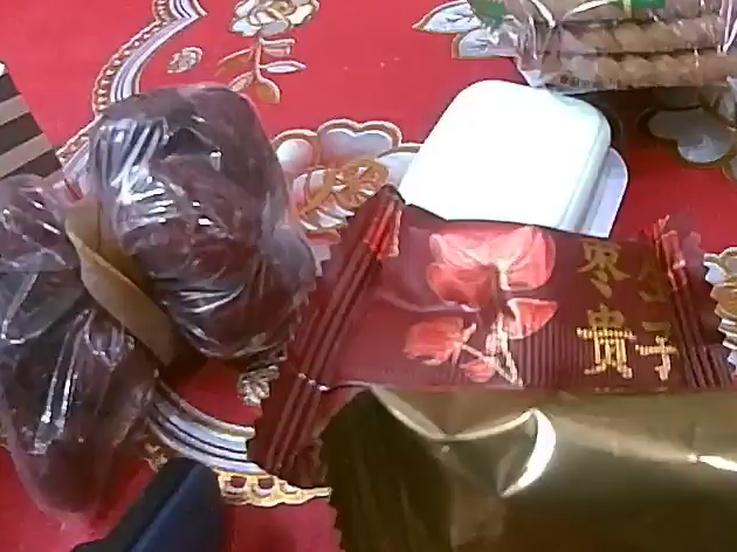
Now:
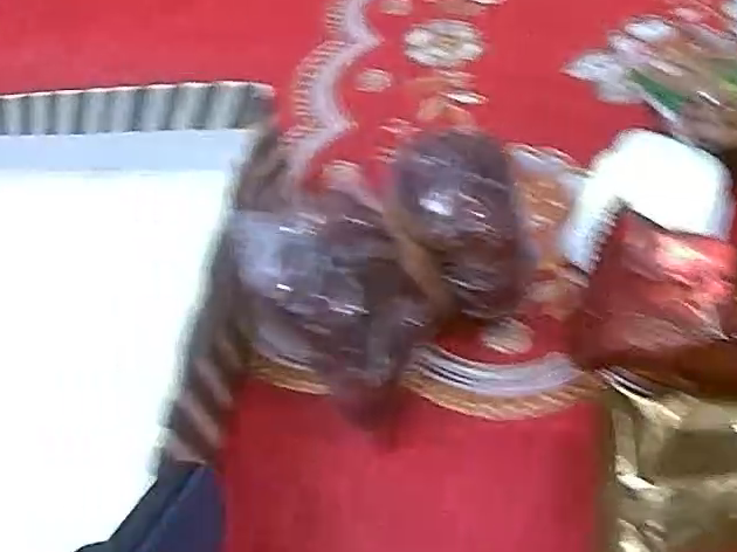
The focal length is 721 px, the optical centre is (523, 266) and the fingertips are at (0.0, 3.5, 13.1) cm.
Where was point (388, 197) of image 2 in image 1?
[89, 188]
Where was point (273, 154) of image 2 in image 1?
[17, 154]
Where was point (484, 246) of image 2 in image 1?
[182, 247]
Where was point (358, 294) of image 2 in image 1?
[10, 317]
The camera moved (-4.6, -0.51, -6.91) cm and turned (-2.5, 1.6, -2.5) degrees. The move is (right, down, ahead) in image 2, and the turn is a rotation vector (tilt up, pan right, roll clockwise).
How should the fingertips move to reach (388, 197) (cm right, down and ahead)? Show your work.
In image 1: (89, 188)
Lens distortion: too large to triangulate
Depth by eye ≈ 17.2 cm
Right of the camera = (x - centre x) × depth / focal length = (388 - 523) × 17.2 / 721 = -3.2 cm
Down from the camera = (y - centre y) × depth / focal length = (197 - 266) × 17.2 / 721 = -1.6 cm
From the fingertips = (right, down, depth) - fingertips = (-3.2, -1.6, 17.2) - (0.0, 3.5, 13.1) = (-3.2, -5.1, 4.1) cm
Between the fingers? no
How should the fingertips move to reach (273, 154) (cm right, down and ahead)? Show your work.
In image 1: (17, 154)
Lens distortion: too large to triangulate
Depth by eye ≈ 19.8 cm
Right of the camera ≈ -7.3 cm
Down from the camera ≈ -3.2 cm
From the fingertips = (right, down, depth) - fingertips = (-7.3, -3.2, 19.8) - (0.0, 3.5, 13.1) = (-7.3, -6.7, 6.7) cm
Between the fingers? no
